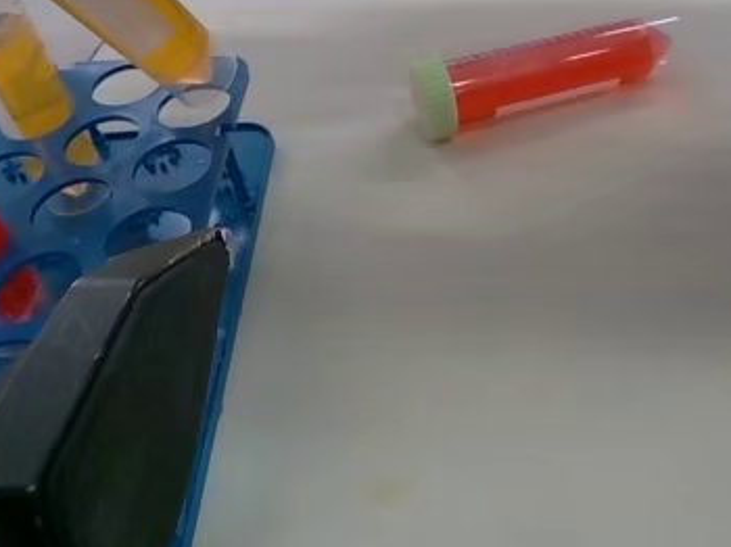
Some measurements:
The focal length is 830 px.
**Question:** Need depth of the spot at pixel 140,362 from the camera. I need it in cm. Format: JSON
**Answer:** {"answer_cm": 7.7}

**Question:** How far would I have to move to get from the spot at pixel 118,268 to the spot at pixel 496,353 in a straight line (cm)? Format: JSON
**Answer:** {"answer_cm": 20.6}

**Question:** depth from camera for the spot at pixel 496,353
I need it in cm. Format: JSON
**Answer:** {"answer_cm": 27.6}

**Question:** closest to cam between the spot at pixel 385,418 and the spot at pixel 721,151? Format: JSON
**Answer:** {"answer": "spot at pixel 385,418"}

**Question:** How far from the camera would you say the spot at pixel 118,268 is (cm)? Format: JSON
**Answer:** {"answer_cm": 8.4}

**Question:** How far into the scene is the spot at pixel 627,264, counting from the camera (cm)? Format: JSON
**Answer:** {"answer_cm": 29.0}

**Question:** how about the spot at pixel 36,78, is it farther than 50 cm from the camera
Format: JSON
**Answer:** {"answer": false}

